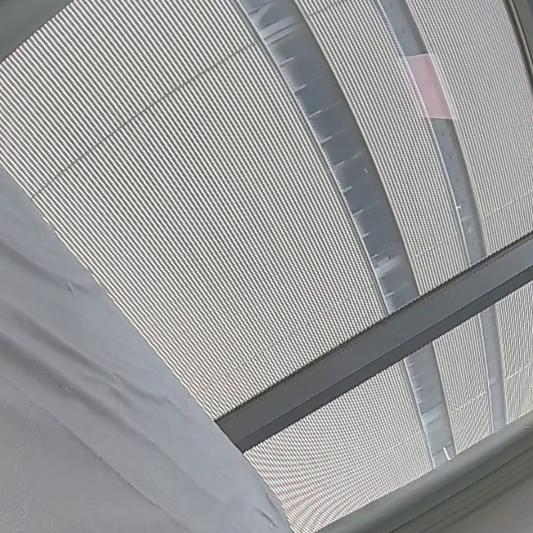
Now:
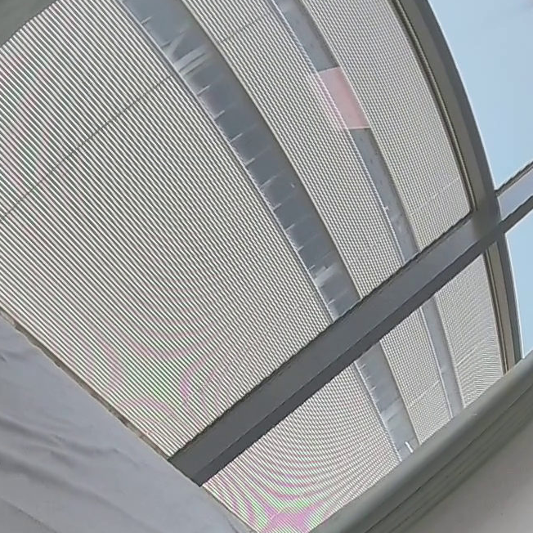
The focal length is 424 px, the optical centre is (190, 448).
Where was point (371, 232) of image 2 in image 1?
[440, 229]
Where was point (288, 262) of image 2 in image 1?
[350, 247]
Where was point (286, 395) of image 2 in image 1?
[335, 379]
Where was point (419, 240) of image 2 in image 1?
[488, 245]
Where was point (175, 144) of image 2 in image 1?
[259, 108]
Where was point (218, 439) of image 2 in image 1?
[257, 414]
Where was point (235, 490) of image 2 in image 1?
[267, 468]
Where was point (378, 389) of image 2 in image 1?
[423, 391]
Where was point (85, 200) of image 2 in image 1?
[161, 152]
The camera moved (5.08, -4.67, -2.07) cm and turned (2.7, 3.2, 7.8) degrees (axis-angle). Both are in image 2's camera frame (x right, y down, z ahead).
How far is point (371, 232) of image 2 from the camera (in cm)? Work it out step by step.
Match in image 1: (440, 229)
Lens distortion: too large to triangulate
Depth by eye ≈ 138.7 cm
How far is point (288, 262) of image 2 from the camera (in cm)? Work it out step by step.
Match in image 1: (350, 247)
Lens distortion: too large to triangulate
Depth by eye ≈ 136.3 cm
